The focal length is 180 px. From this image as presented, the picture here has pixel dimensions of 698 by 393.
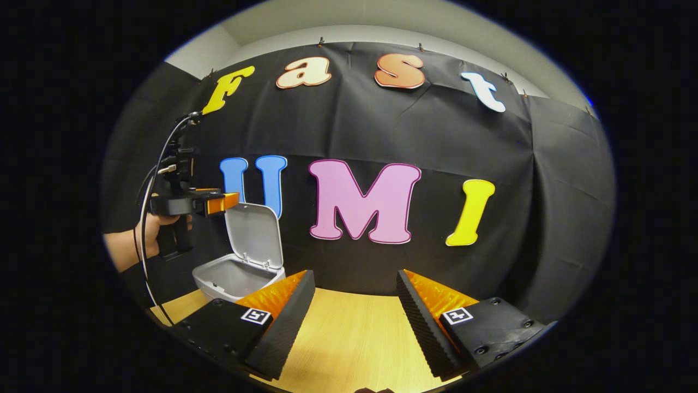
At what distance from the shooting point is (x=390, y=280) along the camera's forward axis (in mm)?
654

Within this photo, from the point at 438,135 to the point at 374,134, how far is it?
0.25 m

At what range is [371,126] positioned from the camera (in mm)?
563

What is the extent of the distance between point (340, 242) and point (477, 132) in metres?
0.77

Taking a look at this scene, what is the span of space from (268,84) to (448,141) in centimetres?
83.8

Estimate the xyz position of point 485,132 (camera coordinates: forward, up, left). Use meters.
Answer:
(0.522, 0.337, -0.578)

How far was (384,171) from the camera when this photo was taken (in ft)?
1.86

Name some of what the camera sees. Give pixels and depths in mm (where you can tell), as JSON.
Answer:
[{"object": "black cloth wall", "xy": [349, 125], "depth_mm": 568}, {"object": "light wooden table", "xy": [349, 333]}]

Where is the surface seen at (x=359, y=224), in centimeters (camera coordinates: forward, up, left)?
(60.5, -9.1, -2.6)

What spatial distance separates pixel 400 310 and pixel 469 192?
621mm

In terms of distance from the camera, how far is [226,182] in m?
0.60

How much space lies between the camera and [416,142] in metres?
0.56

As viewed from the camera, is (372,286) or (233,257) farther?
(372,286)

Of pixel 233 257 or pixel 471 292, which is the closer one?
pixel 233 257

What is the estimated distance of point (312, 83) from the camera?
55.4 centimetres

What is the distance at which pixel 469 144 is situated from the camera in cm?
53.6

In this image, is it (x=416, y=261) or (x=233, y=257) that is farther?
(x=416, y=261)

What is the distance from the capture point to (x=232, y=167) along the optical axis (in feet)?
1.95
